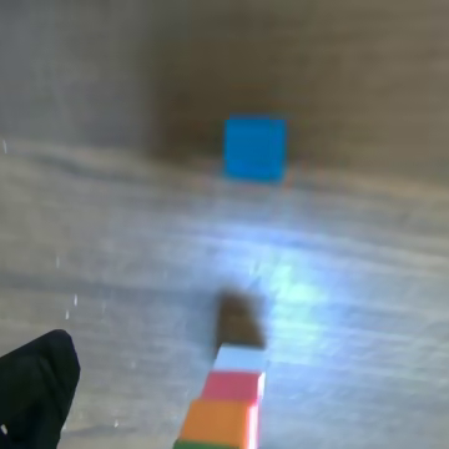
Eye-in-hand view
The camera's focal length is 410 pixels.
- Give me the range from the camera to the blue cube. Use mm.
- approx. 184 millimetres
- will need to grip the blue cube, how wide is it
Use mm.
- approx. 27 millimetres
